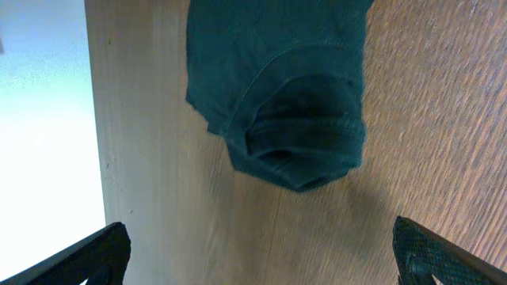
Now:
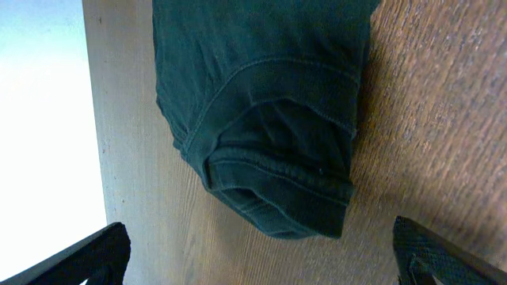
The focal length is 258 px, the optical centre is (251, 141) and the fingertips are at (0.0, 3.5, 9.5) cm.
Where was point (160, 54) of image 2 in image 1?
[194, 58]
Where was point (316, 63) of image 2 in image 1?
[337, 44]
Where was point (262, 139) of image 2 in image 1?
[292, 107]
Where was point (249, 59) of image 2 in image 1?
[283, 48]
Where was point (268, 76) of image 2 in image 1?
[300, 58]
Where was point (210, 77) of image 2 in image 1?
[247, 67]
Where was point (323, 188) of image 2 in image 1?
[349, 125]
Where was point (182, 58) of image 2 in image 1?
[219, 58]
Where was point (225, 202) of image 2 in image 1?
[259, 170]
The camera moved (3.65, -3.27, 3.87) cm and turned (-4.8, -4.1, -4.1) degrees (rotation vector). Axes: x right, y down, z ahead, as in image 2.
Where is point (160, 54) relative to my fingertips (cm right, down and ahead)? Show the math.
Match in image 1: (194, 58)
Lens distortion: small
Corrected for the turn = (194, 58) rotated by (4.8, 4.1, 4.1) degrees = (219, 31)
Parallax in x = 219 − 160 = 59 px
Pixels from centre = 219 − 251 = -32 px
Depth = (focal length × move right − pixels from centre × move ahead) / parallax = (258 × 3.65 − (-32) × 3.87) / 59 = (941.7 − (-123.84)) / 59 = 1065.54 / 59 = 18.1 cm
Right of the camera = (x − centre x) × depth / focal length = (160 − 251) × 18.1 / 258 = -6.4 cm
Down from the camera = (y − centre y) × depth / focal length = (54 − 141) × 18.1 / 258 = -6.1 cm
Offset = (right, down, depth) − fingertips = (-6.4, -6.1, 18.1) − (0.0, 3.5, 9.5) = (-6.4, -9.6, 8.6) cm
Would closing now pinch that exact spot? no
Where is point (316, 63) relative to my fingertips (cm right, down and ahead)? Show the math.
Match in image 1: (337, 44)
Lens distortion: small
Corrected for the turn = (337, 44) rotated by (4.8, 4.1, 4.1) degrees = (370, 23)
Parallax in x = 370 − 316 = 54 px
Pixels from centre = 370 − 251 = 119 px
Depth = (focal length × move right − pixels from centre × move ahead) / parallax = (258 × 3.65 − 119 × 3.87) / 54 = (941.7 − 460.53) / 54 = 481.17 / 54 = 8.9 cm
Right of the camera = (x − centre x) × depth / focal length = (316 − 251) × 8.9 / 258 = 2.2 cm
Down from the camera = (y − centre y) × depth / focal length = (63 − 141) × 8.9 / 258 = -2.7 cm
Offset = (right, down, depth) − fingertips = (2.2, -2.7, 8.9) − (0.0, 3.5, 9.5) = (2.2, -6.2, -0.6) cm
Would closing now pinch that exact spot? no
